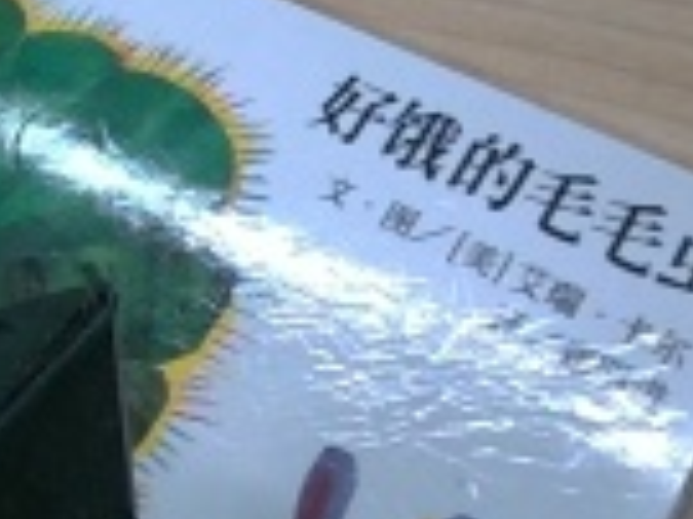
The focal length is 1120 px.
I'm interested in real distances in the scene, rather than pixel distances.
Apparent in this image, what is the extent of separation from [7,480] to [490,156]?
6.8 centimetres

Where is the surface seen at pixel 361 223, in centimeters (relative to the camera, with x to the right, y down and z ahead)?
(0.2, -0.4, 12.4)

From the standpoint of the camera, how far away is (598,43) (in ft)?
0.459

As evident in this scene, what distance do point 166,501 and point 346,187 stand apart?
0.127ft

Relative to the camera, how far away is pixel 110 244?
0.430 feet

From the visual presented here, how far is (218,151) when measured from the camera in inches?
5.24

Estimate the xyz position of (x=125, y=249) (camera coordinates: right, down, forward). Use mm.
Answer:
(-24, -1, 130)

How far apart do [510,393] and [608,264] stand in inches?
0.68

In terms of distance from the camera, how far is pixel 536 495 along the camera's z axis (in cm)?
10.8

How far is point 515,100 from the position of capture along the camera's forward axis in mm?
126

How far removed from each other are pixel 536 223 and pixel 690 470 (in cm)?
3.1

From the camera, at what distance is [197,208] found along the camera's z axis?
0.428ft

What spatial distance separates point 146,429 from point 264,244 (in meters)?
0.024

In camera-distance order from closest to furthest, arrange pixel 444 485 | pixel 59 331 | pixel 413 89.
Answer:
pixel 59 331, pixel 444 485, pixel 413 89

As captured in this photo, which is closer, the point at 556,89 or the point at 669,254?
the point at 669,254

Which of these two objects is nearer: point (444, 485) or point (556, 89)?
point (444, 485)

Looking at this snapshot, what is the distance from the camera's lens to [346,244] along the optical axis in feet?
0.406

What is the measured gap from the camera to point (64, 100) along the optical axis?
142 millimetres

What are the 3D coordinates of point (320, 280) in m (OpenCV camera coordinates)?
(-0.002, 0.002, 0.123)

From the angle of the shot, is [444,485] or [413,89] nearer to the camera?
[444,485]

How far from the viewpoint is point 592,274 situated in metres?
0.115

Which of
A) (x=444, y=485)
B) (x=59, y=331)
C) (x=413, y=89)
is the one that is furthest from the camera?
(x=413, y=89)
